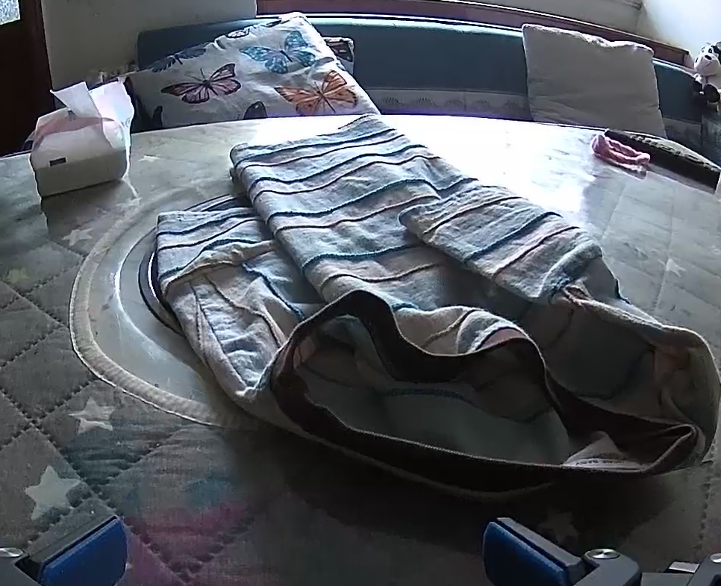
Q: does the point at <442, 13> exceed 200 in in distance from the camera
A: no
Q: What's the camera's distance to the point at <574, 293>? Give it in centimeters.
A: 23.1 cm
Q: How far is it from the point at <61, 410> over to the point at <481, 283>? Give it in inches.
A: 8.2 in
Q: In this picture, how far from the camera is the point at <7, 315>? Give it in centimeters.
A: 28.0 cm
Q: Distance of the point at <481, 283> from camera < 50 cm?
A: yes
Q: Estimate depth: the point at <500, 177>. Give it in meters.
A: 0.494 m
